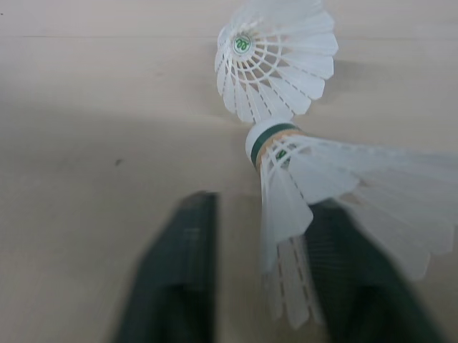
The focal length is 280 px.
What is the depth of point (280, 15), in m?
0.144
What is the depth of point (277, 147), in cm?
10.2
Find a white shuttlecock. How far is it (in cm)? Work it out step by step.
Location: (277, 46)
Edges: (215, 61), (333, 61)
Apparent size = 333 - 215 = 118 px
True size ≈ 6.1 cm
Distance from the camera = focal length * true size / apparent size = 280 * 6.1 / 118 = 14.5 cm
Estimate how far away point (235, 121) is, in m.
0.148
